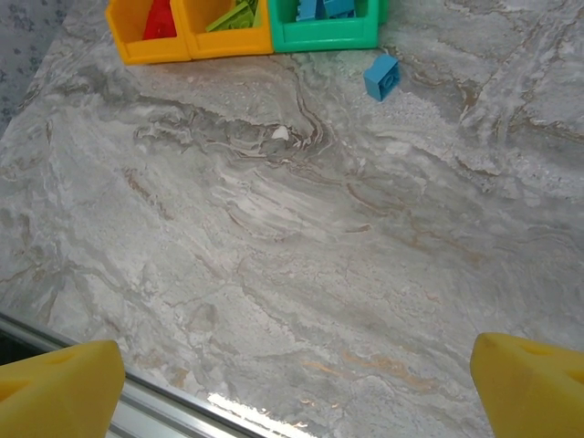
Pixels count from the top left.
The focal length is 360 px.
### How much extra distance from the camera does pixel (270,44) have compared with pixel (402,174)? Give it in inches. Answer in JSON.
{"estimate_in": 2.6}

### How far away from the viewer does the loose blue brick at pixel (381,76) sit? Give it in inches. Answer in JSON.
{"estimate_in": 13.8}

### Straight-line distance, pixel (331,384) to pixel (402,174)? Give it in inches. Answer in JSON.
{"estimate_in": 8.0}

